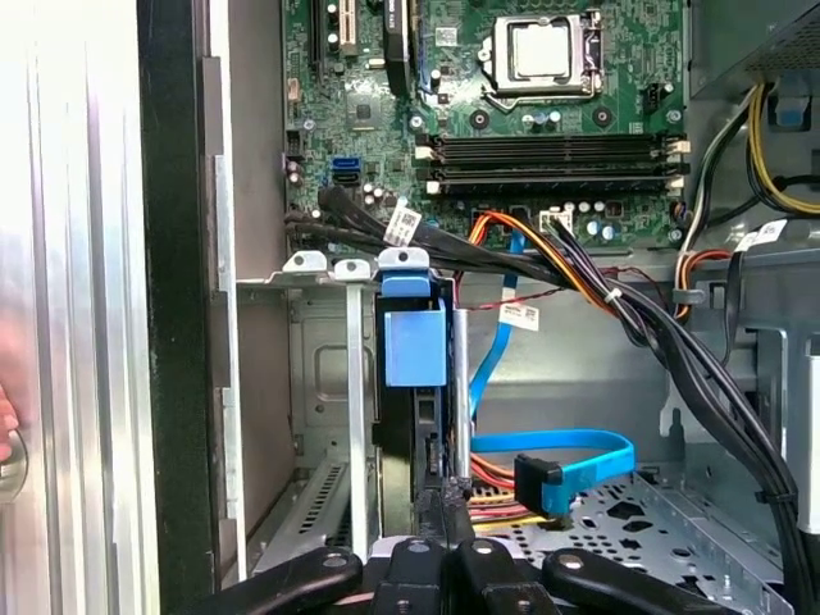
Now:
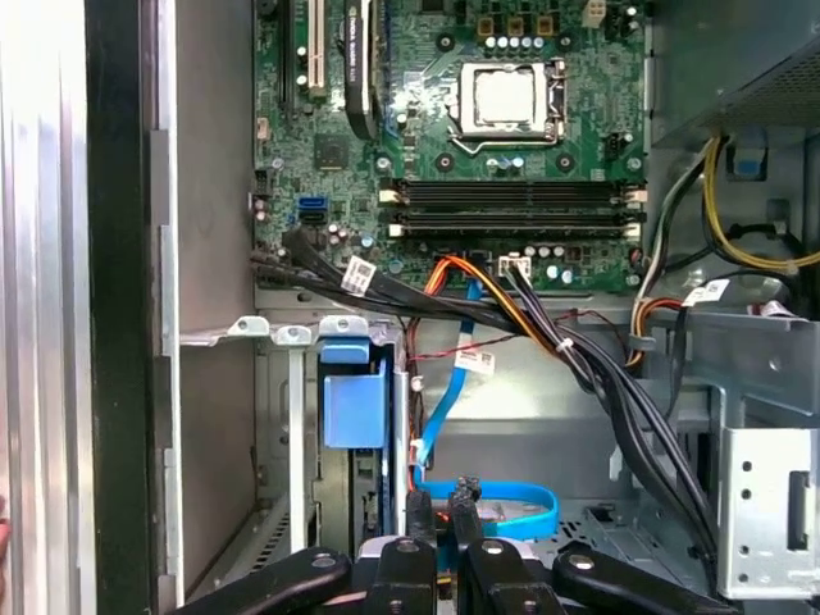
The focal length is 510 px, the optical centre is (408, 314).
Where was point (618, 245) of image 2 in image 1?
[658, 200]
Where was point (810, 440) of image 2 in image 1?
out of view
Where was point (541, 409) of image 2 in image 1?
[582, 371]
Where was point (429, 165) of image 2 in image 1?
[464, 123]
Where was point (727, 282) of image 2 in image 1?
[784, 222]
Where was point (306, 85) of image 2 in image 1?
[337, 43]
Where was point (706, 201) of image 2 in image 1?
[752, 149]
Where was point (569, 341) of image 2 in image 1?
[618, 291]
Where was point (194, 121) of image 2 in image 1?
[233, 69]
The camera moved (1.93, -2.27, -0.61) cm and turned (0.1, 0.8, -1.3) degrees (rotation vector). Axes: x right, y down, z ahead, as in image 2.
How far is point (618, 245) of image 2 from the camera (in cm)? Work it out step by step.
In image 1: (658, 200)
Lens distortion: small
Corrected for the turn = (658, 200) rotated by (-0.1, -0.8, 1.3) degrees = (652, 207)
Shift in y = 207 - 245 = -38 px
Pixels from centre = 207 - 314 = -107 px
Depth = (focal length * move down - pixels from centre * move ahead) / shift = (510 * (-2.27) - (-107) * (-0.61)) / (-38) = (-1157.7 - 65.27) / (-38) = -1222.97 / (-38) = 32.2 cm
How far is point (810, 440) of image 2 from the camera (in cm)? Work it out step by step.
In image 1: out of view, so can't triangulate
Depth: about 17.5 cm
